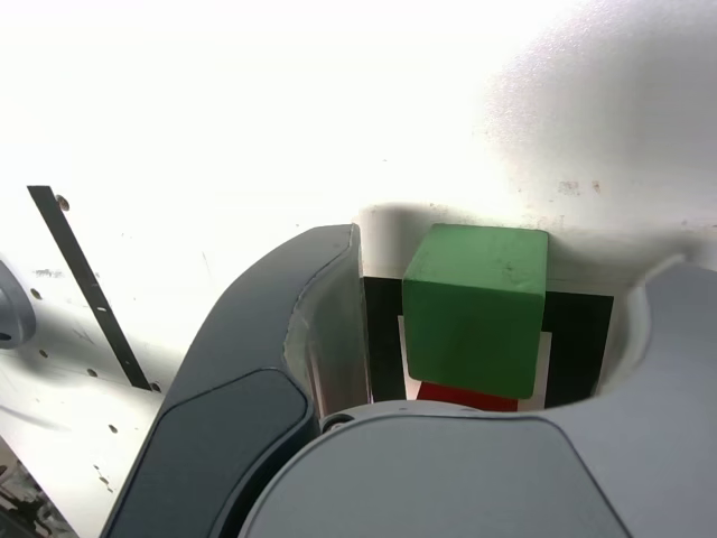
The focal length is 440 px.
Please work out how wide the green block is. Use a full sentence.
For the green block, the width is 39 millimetres.
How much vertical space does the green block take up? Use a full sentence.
The green block rises 42 millimetres from the table.
